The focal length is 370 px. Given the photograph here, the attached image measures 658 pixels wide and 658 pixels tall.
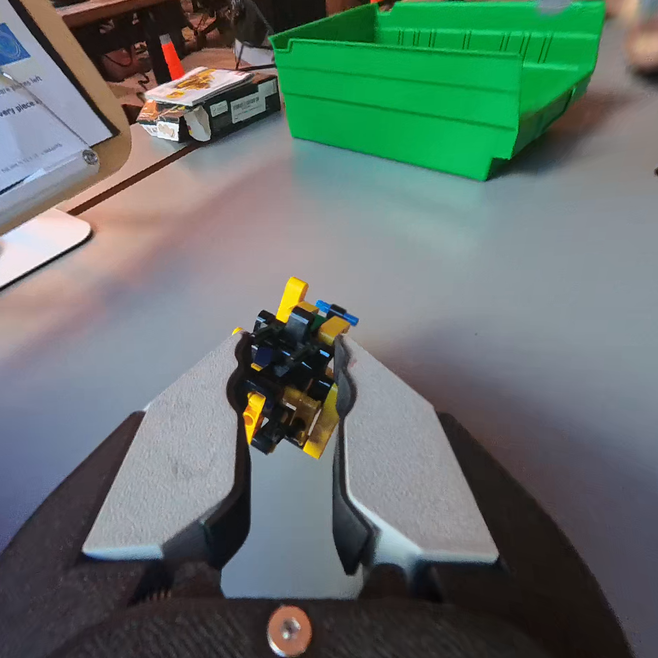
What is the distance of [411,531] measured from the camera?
0.06 meters

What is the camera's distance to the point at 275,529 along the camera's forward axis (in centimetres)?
16.5

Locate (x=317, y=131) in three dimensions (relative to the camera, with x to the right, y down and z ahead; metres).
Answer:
(-0.019, -0.237, 0.491)

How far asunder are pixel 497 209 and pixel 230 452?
14.43 inches

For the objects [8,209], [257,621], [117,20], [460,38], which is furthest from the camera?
[117,20]

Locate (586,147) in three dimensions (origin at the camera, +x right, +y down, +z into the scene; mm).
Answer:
(272, -189, 458)

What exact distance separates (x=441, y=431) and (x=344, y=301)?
0.20 meters

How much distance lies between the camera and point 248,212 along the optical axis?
0.39 meters

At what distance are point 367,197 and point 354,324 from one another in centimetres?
25.9

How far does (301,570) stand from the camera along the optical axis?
153 mm

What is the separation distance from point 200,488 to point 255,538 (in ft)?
0.38

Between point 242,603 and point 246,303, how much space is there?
0.823ft

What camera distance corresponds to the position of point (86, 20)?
144.1 cm

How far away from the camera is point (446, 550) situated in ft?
0.20

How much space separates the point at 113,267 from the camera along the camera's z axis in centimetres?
32.6

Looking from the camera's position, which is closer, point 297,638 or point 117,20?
point 297,638

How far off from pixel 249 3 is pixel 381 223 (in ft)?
2.19

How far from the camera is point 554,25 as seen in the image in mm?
475

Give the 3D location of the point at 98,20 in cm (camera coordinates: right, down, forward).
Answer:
(-91.3, -118.5, 152.3)

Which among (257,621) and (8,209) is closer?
(257,621)

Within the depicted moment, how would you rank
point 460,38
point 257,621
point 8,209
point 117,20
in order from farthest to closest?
point 117,20
point 460,38
point 8,209
point 257,621

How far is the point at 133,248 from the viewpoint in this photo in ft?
1.14
